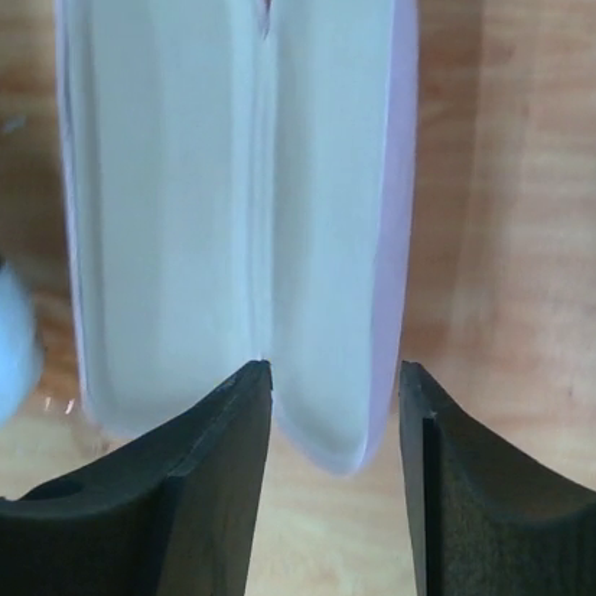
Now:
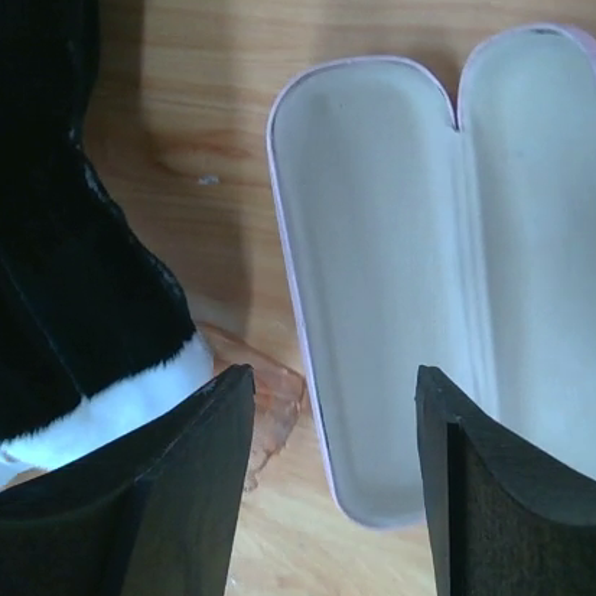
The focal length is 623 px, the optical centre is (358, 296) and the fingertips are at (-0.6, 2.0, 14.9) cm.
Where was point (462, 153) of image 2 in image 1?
[266, 64]
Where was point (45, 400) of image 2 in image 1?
out of view
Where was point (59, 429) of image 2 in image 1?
out of view
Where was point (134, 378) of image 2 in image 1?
out of view
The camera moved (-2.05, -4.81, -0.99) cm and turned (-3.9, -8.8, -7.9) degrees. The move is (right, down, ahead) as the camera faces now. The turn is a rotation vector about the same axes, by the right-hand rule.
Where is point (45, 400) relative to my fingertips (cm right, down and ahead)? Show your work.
Same point in image 1: out of view, so can't triangulate
Depth ≈ 18.7 cm
Right of the camera = (x - centre x) * depth / focal length = (45 - 358) * 18.7 / 623 = -9.4 cm
Down from the camera = (y - centre y) * depth / focal length = (400 - 296) * 18.7 / 623 = 3.1 cm
From the fingertips = (right, down, depth) - fingertips = (-9.4, 3.1, 18.7) - (-0.6, 2.0, 14.9) = (-8.8, 1.1, 3.8) cm
Would closing now pinch that exact spot? no
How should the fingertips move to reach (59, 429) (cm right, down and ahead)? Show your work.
Same point in image 1: out of view, so can't triangulate
Depth ≈ 19.3 cm
Right of the camera = (x - centre x) * depth / focal length = (59 - 358) * 19.3 / 623 = -9.3 cm
Down from the camera = (y - centre y) * depth / focal length = (429 - 296) * 19.3 / 623 = 4.1 cm
From the fingertips = (right, down, depth) - fingertips = (-9.3, 4.1, 19.3) - (-0.6, 2.0, 14.9) = (-8.7, 2.1, 4.4) cm
Would closing now pinch that exact spot? no
